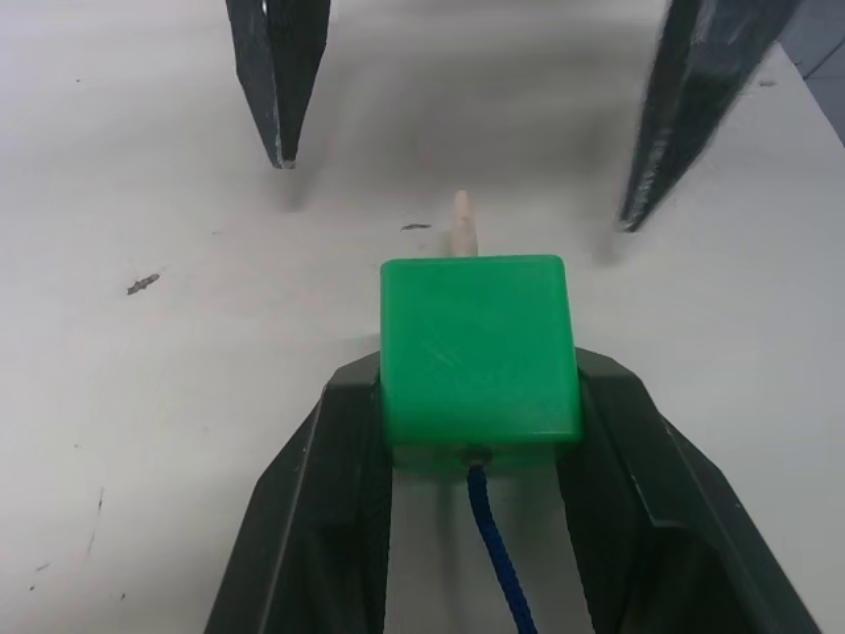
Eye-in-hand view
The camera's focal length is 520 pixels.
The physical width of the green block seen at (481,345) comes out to 1.1 in.
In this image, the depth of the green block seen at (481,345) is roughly 2.9 in.
